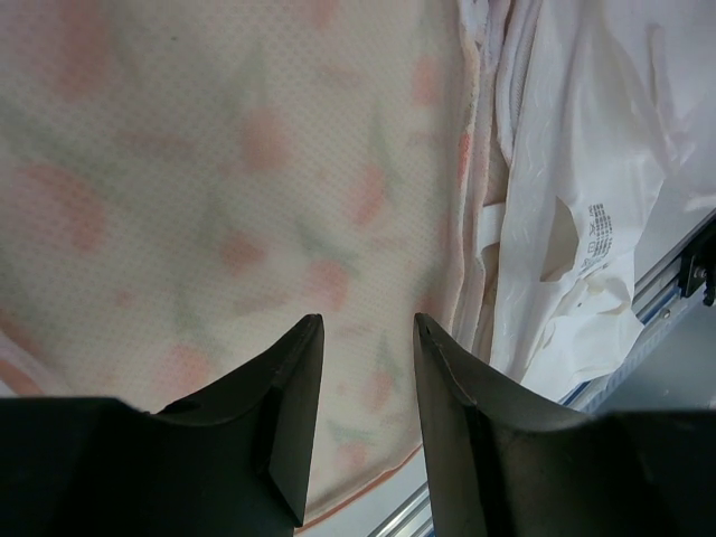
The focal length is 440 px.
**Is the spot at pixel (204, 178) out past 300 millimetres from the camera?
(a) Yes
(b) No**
(b)

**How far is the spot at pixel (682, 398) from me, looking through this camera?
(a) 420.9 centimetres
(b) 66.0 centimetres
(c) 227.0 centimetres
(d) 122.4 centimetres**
(b)

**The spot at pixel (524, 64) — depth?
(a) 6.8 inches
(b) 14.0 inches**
(a)

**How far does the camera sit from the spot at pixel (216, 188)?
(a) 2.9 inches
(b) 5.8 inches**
(b)

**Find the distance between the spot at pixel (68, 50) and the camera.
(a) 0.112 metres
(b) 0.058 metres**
(a)

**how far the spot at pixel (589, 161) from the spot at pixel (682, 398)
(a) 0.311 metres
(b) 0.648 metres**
(b)

